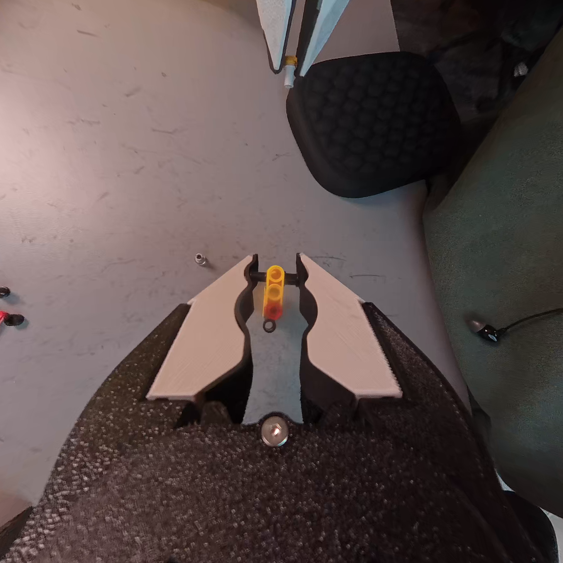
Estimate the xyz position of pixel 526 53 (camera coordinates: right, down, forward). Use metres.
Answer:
(1.286, -1.197, 1.240)

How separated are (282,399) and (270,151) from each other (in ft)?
0.677

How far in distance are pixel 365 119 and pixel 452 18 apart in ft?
6.662

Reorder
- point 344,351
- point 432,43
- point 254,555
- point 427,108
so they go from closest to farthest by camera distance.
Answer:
point 254,555 < point 344,351 < point 427,108 < point 432,43

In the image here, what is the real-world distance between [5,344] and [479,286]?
0.332 meters

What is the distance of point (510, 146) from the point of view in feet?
0.566

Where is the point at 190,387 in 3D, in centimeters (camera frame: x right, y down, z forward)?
(-2.5, 2.9, 6.5)

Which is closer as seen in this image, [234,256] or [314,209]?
[234,256]

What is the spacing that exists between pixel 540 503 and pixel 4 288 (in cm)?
41.9

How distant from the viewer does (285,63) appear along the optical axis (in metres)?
0.118

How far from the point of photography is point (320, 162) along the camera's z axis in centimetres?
20.1

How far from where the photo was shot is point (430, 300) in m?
0.231

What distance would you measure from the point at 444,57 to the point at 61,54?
6.300 feet

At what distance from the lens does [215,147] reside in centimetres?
19.4

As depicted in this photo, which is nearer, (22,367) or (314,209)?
(22,367)

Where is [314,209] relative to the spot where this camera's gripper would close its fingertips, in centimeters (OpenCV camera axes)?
(2.9, -5.0, 5.8)

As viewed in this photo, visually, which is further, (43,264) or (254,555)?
(43,264)

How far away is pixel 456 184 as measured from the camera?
0.197 metres

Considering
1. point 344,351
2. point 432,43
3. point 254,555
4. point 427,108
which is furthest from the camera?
point 432,43

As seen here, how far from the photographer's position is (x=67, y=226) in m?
0.160

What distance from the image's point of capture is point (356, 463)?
0.047 metres

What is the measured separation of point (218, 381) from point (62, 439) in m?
0.158

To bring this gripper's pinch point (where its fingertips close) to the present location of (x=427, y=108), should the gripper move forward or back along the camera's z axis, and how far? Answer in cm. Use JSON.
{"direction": "forward", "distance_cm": 7.9}

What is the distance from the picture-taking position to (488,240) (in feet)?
0.600

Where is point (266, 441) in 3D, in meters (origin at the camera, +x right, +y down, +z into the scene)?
(-0.003, 0.034, 0.051)

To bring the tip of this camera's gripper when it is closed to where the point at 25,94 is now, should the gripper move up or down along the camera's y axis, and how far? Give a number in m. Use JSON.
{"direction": "up", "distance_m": 0.114}

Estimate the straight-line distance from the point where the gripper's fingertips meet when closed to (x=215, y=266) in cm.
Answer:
5.9
